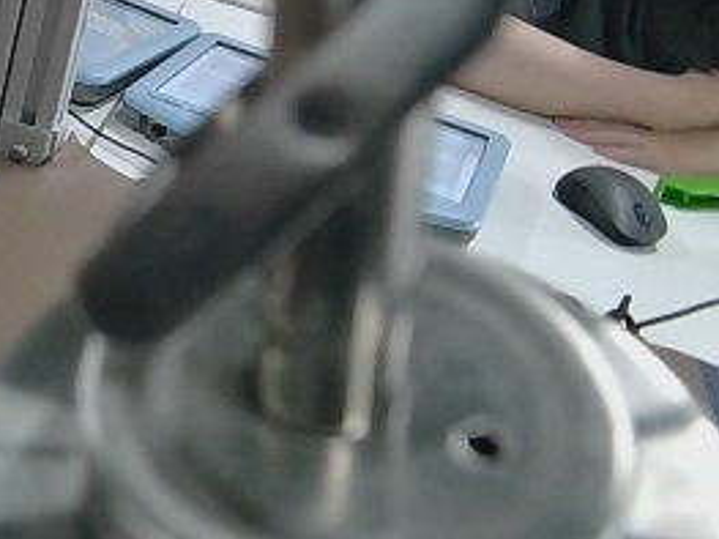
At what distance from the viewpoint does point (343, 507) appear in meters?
0.14

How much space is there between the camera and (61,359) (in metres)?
0.16

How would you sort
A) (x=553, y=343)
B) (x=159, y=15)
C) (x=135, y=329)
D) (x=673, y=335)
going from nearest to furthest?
1. (x=135, y=329)
2. (x=553, y=343)
3. (x=673, y=335)
4. (x=159, y=15)

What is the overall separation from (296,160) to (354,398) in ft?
0.11

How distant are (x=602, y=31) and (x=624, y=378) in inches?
50.84

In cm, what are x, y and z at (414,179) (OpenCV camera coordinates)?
(0.6, -1.0, 13.6)

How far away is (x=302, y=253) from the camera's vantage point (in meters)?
0.14

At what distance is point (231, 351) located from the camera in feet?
0.50

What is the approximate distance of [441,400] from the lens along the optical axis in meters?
0.15

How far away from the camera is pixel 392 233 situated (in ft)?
0.45

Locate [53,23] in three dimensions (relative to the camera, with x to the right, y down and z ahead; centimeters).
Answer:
(-15.6, -12.5, 62.7)

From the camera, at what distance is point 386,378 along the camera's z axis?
149 millimetres

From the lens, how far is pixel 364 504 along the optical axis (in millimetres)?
142

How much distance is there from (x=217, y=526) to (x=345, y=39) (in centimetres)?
5.3

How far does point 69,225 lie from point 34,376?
0.49m

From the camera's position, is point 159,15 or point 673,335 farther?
point 159,15

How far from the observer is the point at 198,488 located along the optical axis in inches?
5.54

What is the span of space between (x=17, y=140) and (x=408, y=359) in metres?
0.54

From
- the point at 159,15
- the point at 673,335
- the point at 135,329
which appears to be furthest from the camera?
the point at 159,15

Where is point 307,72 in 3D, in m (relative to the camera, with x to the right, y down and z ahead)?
(-0.005, -0.020, 0.127)

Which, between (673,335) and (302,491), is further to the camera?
(673,335)

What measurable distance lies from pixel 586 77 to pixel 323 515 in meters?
1.19

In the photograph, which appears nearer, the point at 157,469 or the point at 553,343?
the point at 157,469
